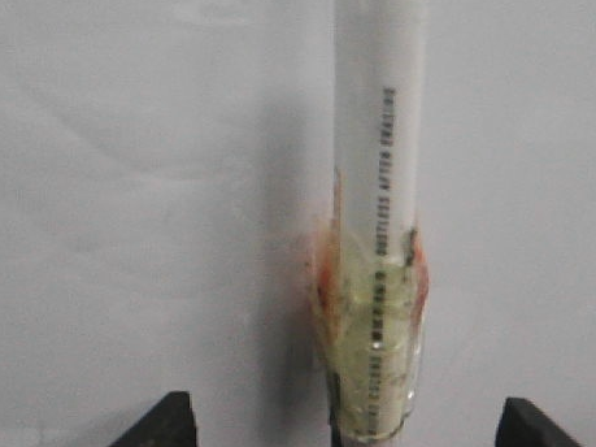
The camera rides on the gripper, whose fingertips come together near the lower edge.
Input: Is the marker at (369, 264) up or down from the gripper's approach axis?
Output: Up
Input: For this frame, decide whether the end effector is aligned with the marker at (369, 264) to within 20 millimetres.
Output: No
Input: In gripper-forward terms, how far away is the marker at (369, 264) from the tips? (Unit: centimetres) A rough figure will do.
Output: Approx. 1 centimetre
